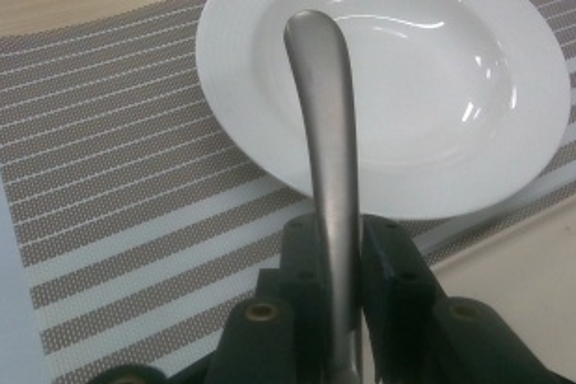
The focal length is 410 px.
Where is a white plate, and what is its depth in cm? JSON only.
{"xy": [468, 103], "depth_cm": 24.6}
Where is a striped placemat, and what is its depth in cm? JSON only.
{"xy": [96, 187], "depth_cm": 21.5}
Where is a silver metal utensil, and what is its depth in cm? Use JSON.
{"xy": [323, 122], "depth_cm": 9.8}
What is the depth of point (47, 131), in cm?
22.6
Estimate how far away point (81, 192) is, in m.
0.213
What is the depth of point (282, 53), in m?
0.248
